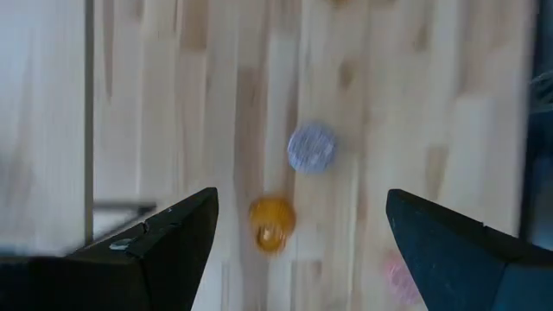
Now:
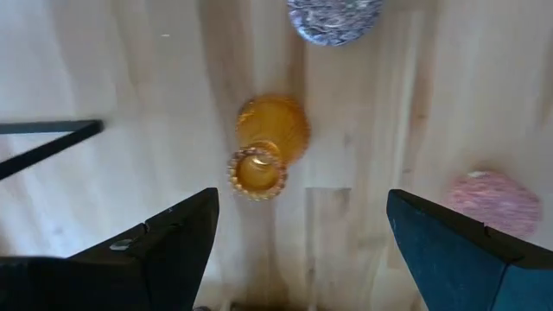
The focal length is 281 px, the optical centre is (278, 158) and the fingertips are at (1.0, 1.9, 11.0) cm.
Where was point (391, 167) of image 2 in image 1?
[347, 246]
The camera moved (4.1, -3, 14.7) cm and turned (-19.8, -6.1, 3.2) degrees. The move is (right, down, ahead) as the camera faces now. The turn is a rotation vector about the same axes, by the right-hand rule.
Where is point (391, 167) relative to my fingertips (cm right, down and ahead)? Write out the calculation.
Match in image 1: (347, 246)
Lens distortion: small
Without the rotation = (347, 246) rotated by (19.8, 6.1, -3.2) degrees = (378, 143)
Shift in y = 143 - 167 = -24 px
Pixels from centre = 143 - 158 = -15 px
Depth = (focal length · move down - pixels from centre · move ahead) / shift = (281 · (-3) - (-15) · 14.7) / (-24) = (-843 - (-220.5)) / (-24) = -622.5 / (-24) = 25.9 cm
Right of the camera = (x - centre x) · depth / focal length = (391 - 278) · 25.9 / 281 = 10.4 cm
Down from the camera = (y - centre y) · depth / focal length = (167 - 158) · 25.9 / 281 = 0.8 cm
From the fingertips = (right, down, depth) - fingertips = (10.4, 0.8, 25.9) - (1.0, 1.9, 11.0) = (9.4, -1.1, 14.9) cm
Would the fingertips close on that exact spot? no
